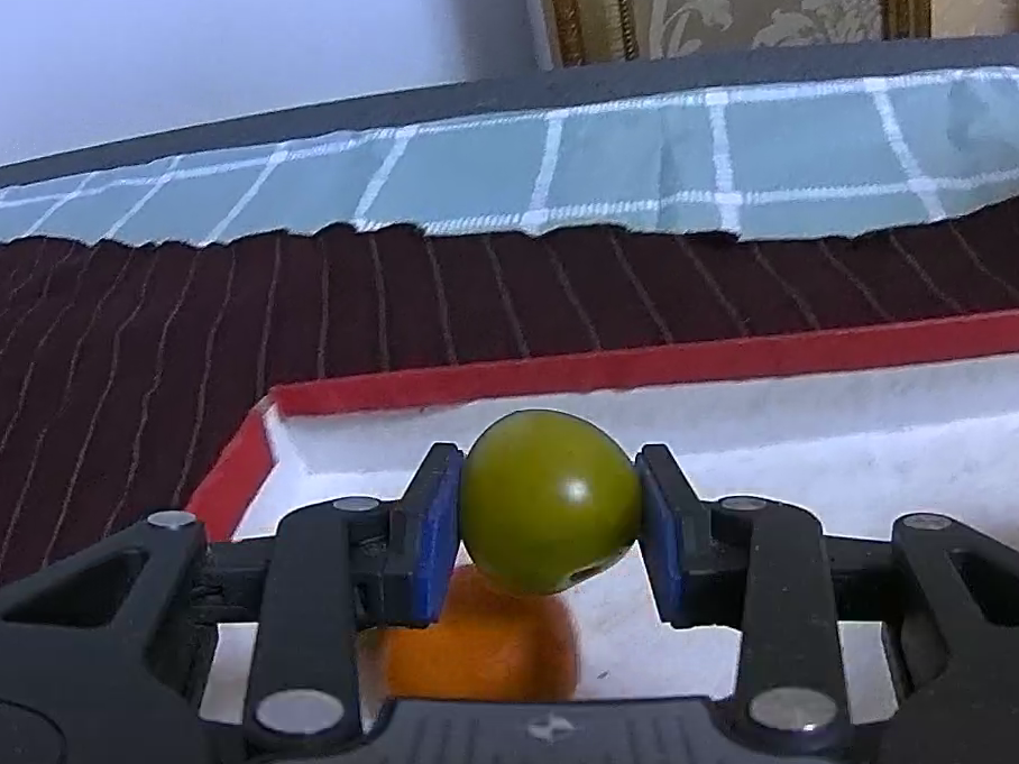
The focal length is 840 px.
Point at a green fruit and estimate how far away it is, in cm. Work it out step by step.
Position in the image: (547, 500)
Endpoints: (549, 411), (549, 592)
Apparent span = 592 − 411 = 181 px
True span ≈ 3.1 cm
Depth = focal length × true span ÷ apparent span = 840 × 3.1 ÷ 181 = 14.4 cm
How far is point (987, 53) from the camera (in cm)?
46.9
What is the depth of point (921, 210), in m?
0.342
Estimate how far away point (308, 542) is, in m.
0.092
